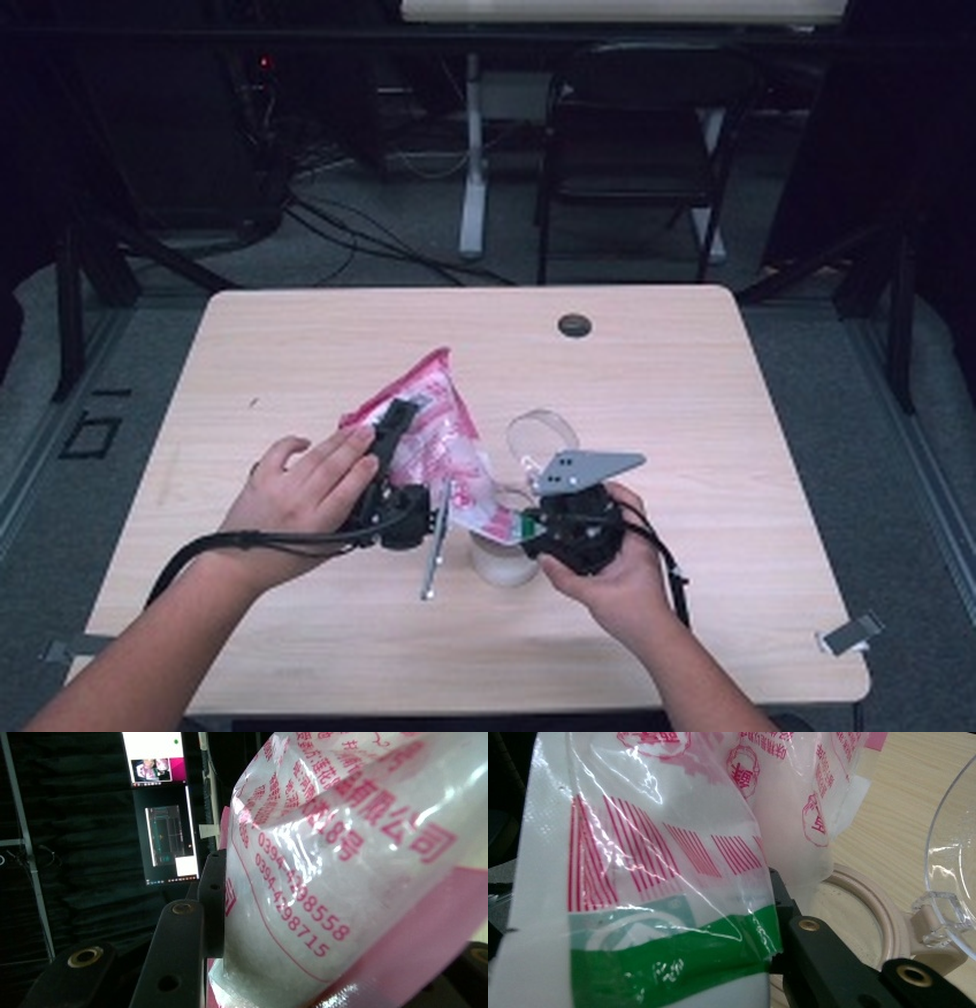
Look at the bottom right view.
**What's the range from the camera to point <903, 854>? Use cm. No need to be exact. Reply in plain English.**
The distance from the camera to point <903, 854> is 25 centimeters.

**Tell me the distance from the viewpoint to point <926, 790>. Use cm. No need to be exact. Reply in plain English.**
Measured from the camera, point <926, 790> is 31 centimeters away.

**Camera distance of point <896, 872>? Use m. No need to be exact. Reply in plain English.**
Along the camera's viewing axis, point <896, 872> is 0.24 meters out.

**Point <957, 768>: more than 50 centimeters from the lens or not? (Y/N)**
N

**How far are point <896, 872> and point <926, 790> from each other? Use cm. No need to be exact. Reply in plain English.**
Point <896, 872> and point <926, 790> are 15 centimeters apart.

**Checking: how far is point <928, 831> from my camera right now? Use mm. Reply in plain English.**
Point <928, 831> has a depth from the camera of 265 millimeters.

